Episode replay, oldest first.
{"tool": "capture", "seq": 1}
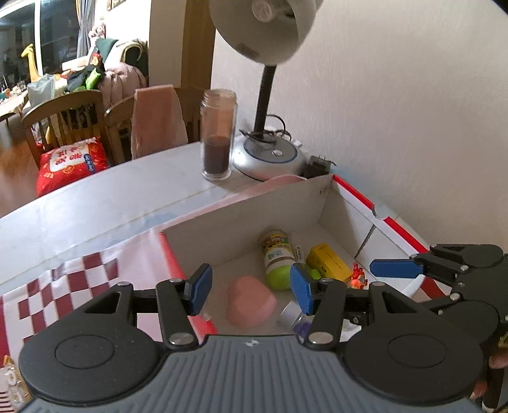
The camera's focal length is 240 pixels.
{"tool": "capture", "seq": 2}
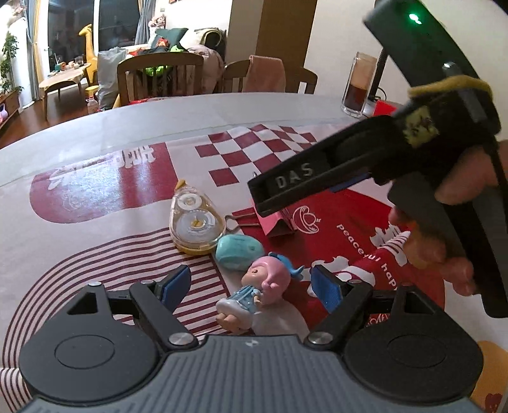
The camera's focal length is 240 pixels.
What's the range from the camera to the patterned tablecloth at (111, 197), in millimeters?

About 231 mm from the camera.

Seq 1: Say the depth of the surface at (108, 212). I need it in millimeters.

It's 380 mm away.

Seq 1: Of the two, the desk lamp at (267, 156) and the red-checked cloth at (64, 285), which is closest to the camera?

I'd say the red-checked cloth.

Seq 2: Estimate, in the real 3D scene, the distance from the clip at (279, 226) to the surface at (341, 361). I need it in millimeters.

~165 mm

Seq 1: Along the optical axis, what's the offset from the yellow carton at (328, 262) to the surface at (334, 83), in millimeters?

Roughly 222 mm.

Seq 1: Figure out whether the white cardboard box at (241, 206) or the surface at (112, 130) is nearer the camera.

the white cardboard box at (241, 206)

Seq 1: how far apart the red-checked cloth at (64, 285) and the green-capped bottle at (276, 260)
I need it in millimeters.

I'd say 311 mm.

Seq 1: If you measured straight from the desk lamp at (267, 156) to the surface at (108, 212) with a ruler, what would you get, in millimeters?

Roughly 344 mm.

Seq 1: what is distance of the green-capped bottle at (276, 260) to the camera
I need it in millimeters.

It's roughly 306 mm from the lens.

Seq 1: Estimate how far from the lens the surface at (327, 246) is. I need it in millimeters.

The depth is 344 mm.

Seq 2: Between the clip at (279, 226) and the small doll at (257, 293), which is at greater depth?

The clip is the more distant one.

